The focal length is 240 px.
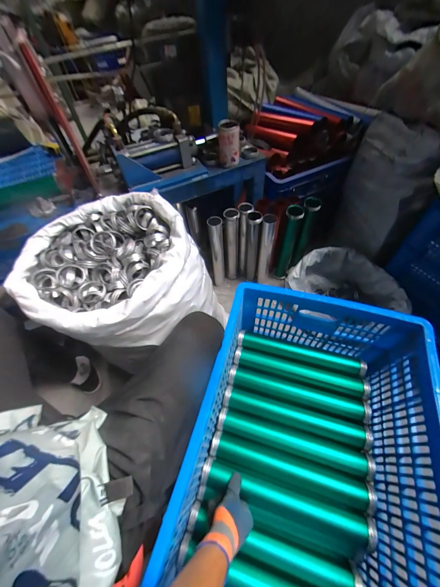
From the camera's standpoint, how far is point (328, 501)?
507 mm

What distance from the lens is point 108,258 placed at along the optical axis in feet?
1.906

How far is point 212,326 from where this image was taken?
538 mm

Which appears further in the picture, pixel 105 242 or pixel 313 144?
pixel 313 144

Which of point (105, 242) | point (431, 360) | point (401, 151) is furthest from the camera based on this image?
point (401, 151)

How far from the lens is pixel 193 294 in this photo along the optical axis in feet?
1.791

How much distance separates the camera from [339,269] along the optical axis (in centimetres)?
99.1

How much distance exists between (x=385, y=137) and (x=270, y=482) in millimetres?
1073

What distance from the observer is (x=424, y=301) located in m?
0.797

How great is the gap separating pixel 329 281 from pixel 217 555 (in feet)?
3.101

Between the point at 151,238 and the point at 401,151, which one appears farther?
the point at 401,151

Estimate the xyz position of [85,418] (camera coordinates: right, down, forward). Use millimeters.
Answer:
(-244, 227, 427)

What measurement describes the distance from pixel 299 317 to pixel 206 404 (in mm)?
354

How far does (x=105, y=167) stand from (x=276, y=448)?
89.1cm

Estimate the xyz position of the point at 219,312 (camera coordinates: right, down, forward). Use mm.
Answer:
(-2, 64, 783)

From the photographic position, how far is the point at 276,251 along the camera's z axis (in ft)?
3.334

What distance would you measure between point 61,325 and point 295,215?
73.9cm

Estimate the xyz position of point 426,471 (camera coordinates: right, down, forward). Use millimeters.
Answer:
(378, 327, 430)

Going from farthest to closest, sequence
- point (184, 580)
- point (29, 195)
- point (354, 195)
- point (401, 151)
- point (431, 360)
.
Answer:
point (354, 195)
point (401, 151)
point (29, 195)
point (431, 360)
point (184, 580)

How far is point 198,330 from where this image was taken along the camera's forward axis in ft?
1.672

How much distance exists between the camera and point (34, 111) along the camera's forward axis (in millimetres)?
510

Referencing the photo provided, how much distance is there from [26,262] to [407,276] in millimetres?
1126

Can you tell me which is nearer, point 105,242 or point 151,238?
point 151,238
